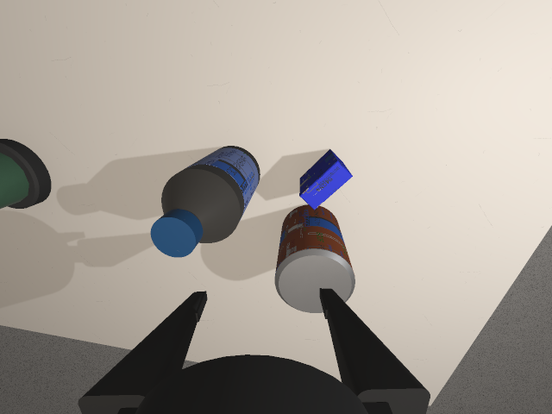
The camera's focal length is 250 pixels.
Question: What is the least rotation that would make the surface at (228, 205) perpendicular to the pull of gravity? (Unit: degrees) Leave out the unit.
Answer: 57

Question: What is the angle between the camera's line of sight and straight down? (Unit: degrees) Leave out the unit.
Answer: 23

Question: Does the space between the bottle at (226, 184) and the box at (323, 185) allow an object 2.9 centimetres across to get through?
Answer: Yes.

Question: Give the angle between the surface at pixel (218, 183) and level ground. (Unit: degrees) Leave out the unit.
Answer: 58

